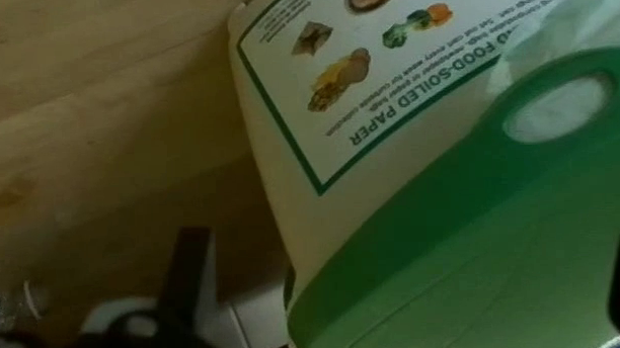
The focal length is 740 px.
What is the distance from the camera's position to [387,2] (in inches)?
14.69

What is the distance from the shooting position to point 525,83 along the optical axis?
0.29 meters

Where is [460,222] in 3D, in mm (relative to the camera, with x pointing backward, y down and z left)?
(-284, 18, -56)

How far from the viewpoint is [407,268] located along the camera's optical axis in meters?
0.29

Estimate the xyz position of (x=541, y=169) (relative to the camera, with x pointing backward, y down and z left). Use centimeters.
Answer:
(-27.9, -0.2, -8.5)

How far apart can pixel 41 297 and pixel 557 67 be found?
37.9 cm

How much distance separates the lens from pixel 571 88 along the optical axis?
0.956 ft

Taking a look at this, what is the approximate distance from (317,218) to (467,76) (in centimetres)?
9.2

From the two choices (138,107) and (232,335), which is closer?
(138,107)

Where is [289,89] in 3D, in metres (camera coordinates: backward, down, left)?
(-0.378, -0.043, 0.011)

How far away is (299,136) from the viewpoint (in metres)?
0.36

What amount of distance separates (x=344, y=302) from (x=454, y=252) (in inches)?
1.93

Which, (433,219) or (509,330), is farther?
(509,330)

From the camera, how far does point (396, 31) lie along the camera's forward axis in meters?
0.36

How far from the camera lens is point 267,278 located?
0.68 metres

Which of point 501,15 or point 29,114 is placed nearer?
point 501,15

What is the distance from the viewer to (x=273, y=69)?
1.284 ft

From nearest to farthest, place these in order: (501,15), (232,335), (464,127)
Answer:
(464,127) → (501,15) → (232,335)

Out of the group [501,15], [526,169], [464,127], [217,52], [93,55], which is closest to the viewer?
[526,169]

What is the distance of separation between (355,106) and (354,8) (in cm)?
6.0

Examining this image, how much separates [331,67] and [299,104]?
2.4 cm

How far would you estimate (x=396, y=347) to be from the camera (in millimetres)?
331

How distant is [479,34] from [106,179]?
0.27m
